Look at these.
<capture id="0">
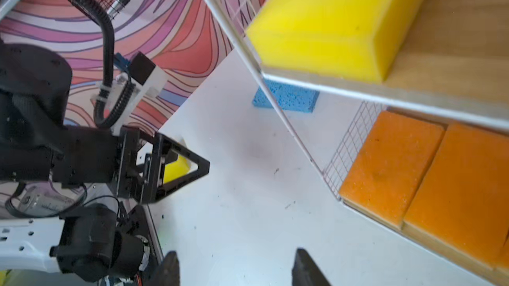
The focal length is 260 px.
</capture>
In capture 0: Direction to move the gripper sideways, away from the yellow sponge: left.
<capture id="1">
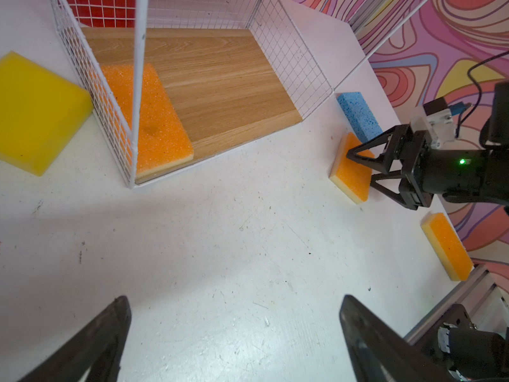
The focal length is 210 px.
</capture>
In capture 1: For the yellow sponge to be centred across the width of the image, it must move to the right.
